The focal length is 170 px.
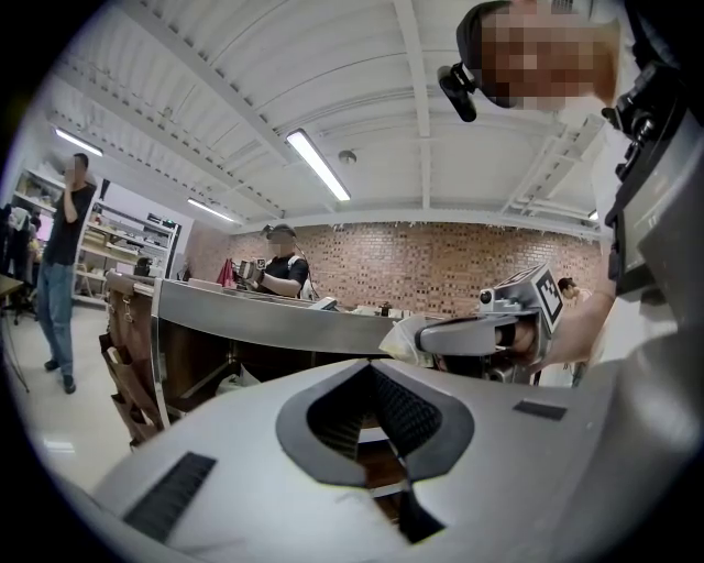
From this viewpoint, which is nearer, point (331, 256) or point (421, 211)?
point (421, 211)

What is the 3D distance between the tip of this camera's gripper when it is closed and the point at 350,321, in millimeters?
196

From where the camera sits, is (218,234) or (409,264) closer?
(409,264)

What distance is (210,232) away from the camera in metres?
3.473

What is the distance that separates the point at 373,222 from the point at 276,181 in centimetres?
177.0

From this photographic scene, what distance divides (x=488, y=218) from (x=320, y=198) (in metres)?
2.661

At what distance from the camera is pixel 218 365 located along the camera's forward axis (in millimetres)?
466

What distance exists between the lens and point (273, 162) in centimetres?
192.4

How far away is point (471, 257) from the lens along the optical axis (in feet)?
6.733

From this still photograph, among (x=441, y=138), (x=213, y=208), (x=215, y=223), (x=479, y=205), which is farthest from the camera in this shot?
(x=215, y=223)

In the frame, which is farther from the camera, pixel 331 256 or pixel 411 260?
pixel 331 256

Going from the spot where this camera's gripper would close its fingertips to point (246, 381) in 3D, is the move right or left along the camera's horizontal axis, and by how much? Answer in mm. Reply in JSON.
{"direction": "left", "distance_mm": 295}

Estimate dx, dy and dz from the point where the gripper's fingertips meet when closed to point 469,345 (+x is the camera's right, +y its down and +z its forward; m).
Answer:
(0.098, 0.010, 0.025)

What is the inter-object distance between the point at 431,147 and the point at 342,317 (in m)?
2.083

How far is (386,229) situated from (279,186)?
1.978m

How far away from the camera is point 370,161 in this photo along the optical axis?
5.993 feet

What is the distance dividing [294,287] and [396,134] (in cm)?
181.8

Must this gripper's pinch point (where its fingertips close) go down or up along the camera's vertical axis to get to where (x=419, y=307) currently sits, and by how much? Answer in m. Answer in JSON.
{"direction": "down", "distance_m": 0.329}

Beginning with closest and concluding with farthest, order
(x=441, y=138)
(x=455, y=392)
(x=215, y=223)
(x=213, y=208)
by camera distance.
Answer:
(x=455, y=392), (x=441, y=138), (x=213, y=208), (x=215, y=223)

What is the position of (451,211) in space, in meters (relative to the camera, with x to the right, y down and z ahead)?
(1.416, -1.033, 2.232)

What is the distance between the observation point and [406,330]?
0.535ft

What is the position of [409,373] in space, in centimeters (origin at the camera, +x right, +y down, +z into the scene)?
(3.0, 5.5, 8.7)

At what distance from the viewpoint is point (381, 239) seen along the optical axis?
2.550 meters

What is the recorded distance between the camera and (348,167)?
1984mm

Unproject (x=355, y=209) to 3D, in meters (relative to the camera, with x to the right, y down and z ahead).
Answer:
(-0.042, -1.228, 2.775)

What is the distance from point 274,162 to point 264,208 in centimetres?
127.4

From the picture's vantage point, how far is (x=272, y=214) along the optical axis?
3184 mm
